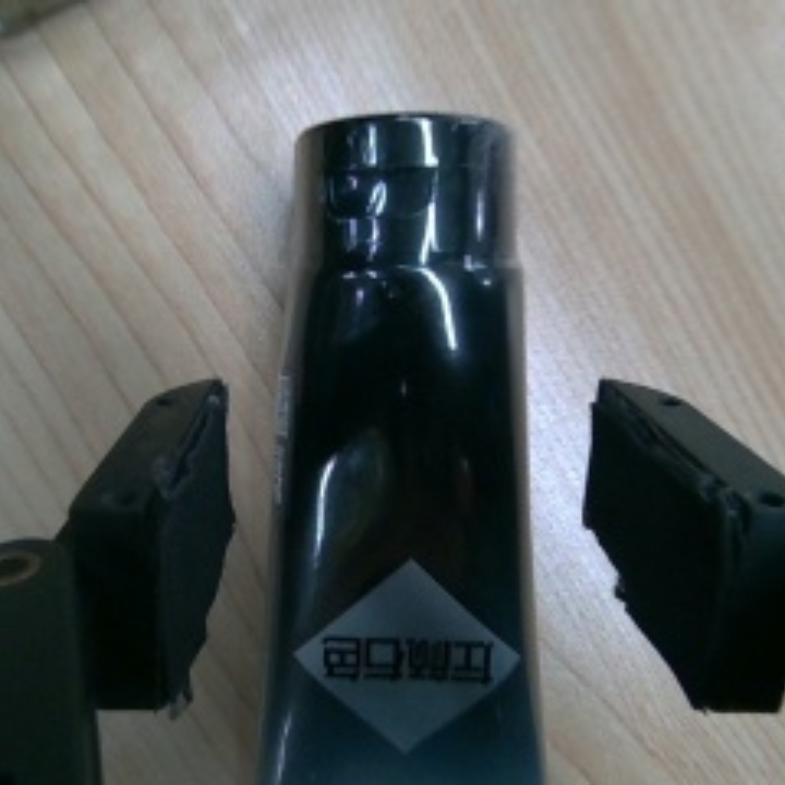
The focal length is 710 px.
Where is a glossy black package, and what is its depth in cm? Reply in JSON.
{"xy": [400, 691], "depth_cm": 12.4}
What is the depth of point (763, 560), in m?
0.069
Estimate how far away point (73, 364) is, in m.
0.140
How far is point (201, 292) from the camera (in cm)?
14.1
